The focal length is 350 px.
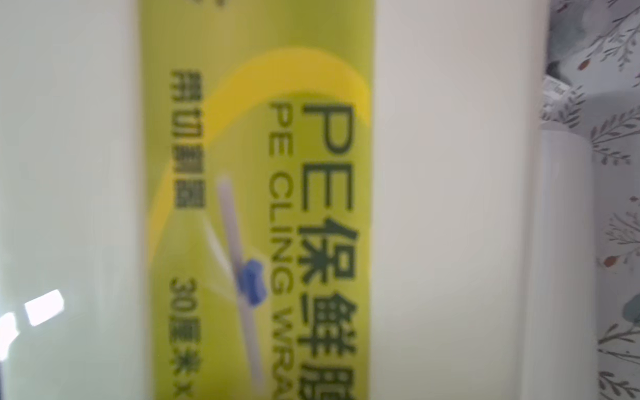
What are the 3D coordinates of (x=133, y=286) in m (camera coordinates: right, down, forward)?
(-0.029, 0.012, 0.052)

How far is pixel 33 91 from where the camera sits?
0.047 m

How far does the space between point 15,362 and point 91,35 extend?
48 mm

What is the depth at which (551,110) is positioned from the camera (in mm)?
331

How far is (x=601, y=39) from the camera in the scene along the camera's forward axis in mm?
316

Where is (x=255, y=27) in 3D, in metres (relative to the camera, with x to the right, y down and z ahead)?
(-0.010, -0.023, 0.049)

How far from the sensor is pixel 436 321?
0.185 feet

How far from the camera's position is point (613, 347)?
0.248 m

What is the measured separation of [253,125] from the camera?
5.1cm

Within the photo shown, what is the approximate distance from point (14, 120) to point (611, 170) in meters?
0.352

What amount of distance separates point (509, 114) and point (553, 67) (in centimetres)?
36.2

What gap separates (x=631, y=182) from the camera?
26.8cm

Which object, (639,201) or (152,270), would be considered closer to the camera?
(152,270)

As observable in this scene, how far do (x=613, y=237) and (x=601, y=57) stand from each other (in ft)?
0.491

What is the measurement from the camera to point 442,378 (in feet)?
0.189

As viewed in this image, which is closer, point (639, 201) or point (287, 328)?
point (287, 328)

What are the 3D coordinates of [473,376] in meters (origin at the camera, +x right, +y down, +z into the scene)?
(0.024, 0.026, 0.058)

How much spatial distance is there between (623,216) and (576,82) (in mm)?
123

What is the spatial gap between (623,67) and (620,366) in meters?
0.215

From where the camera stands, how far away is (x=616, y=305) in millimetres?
253
